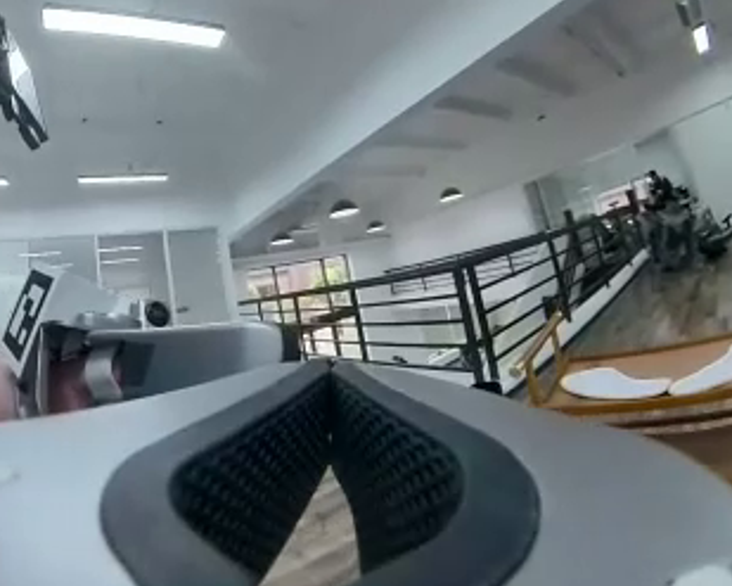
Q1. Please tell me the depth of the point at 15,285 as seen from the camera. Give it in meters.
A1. Relative to the camera, the point at 15,285 sits at a depth of 3.86 m.

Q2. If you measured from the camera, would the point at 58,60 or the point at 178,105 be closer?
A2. Of the point at 58,60 and the point at 178,105, the camera is closer to the point at 58,60.

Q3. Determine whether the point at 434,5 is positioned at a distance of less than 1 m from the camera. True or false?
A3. False.

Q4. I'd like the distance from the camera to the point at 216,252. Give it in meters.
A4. Seen from the camera, the point at 216,252 lies at a depth of 5.74 m.

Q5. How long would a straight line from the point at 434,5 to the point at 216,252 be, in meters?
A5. Measured point to point, the point at 434,5 and the point at 216,252 are 5.07 m apart.

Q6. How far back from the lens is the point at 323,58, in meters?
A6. The estimated depth of the point at 323,58 from the camera is 2.99 m.

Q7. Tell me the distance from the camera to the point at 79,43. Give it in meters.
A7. The estimated depth of the point at 79,43 from the camera is 2.18 m.

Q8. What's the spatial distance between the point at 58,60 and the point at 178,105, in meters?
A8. Measured point to point, the point at 58,60 and the point at 178,105 are 1.63 m apart.

